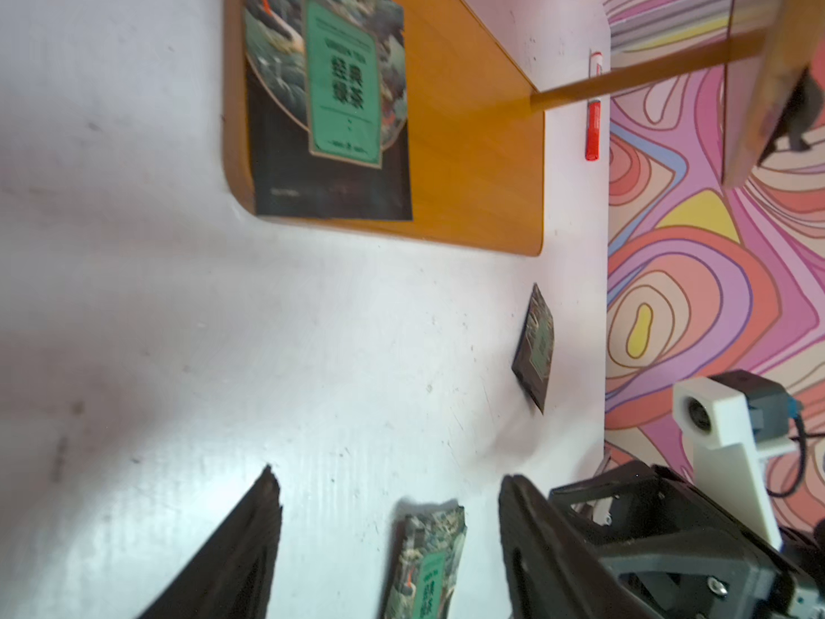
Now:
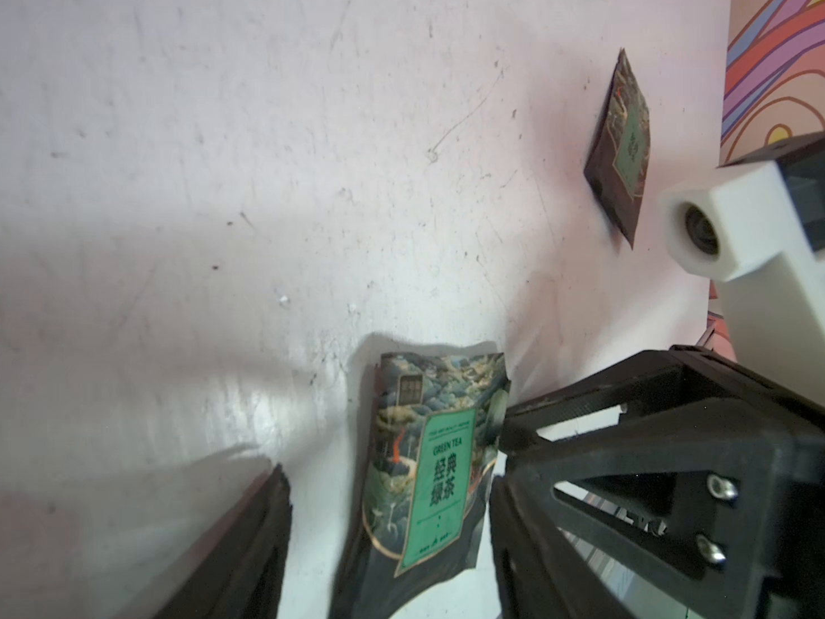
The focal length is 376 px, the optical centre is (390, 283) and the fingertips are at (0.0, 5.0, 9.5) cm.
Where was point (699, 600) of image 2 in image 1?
out of view
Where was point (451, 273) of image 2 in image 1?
[434, 456]
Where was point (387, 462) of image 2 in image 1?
[403, 586]
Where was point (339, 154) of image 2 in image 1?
[385, 403]
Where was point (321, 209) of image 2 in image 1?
[375, 436]
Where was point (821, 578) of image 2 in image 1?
out of view
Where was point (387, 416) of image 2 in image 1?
[406, 555]
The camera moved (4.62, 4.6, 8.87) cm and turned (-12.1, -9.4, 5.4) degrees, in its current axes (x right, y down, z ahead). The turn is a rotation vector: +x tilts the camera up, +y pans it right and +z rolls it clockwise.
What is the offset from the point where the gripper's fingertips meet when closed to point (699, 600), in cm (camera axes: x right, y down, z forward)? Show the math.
Same point in image 1: out of view, so can't triangulate
Depth ≈ 11.8 cm
Right of the camera ≈ 9.7 cm
Down from the camera ≈ 9.3 cm
From the fingertips = (right, down, depth) − fingertips = (9.7, 9.3, 11.8) − (0.0, 5.0, 9.5) = (9.7, 4.3, 2.3) cm
If I closed now, would that point be between the fingertips? no
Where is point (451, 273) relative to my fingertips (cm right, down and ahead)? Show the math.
Same point in image 1: (434, 456)
Lens distortion: small, but non-square pixels can throw off triangulation
Depth ≈ 13.6 cm
Right of the camera = (x − centre x) × depth / focal length = (451 − 390) × 13.6 / 376 = 2.2 cm
Down from the camera = (y − centre y) × depth / focal length = (273 − 283) × 13.6 / 376 = -0.4 cm
From the fingertips = (right, down, depth) − fingertips = (2.2, -0.4, 13.6) − (0.0, 5.0, 9.5) = (2.2, -5.4, 4.1) cm
If I closed now, would that point be between the fingertips? no
